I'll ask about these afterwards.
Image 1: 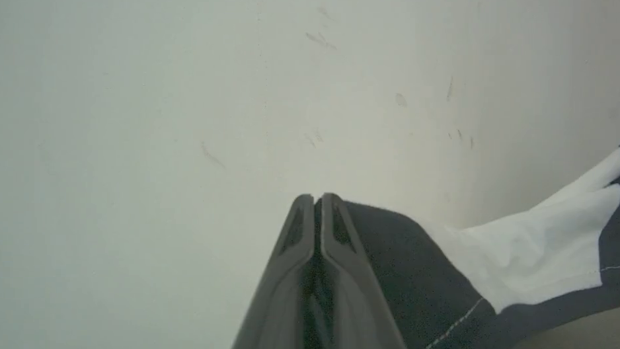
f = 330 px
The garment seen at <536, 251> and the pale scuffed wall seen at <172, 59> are 30.1 cm apart.
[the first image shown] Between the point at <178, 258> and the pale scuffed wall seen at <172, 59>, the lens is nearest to the pale scuffed wall seen at <172, 59>.
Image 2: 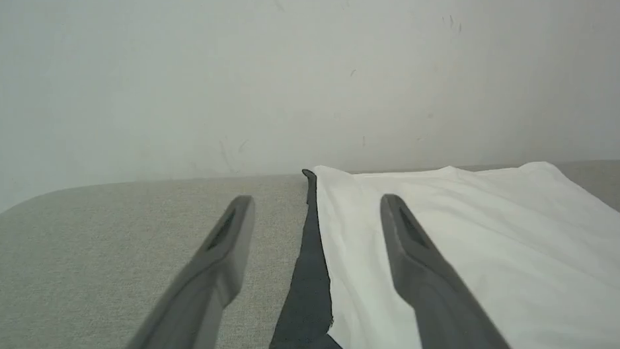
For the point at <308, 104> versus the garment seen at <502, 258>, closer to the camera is the garment seen at <502, 258>.
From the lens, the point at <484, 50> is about 53.9 cm away.
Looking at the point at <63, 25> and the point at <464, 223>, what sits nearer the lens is the point at <464, 223>.
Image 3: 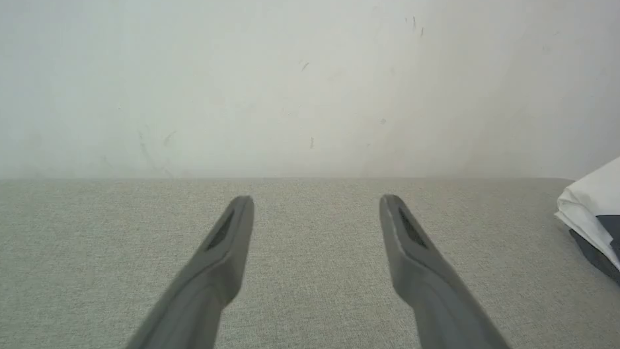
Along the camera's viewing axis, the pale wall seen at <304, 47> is 47.2 cm out.
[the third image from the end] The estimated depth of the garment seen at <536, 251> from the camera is 18.1 cm.
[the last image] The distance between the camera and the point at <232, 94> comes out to 49.3 cm.
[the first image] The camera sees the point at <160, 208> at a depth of 31.6 cm.
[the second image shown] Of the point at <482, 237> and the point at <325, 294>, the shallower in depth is the point at <325, 294>.
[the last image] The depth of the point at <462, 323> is 6.1 cm.
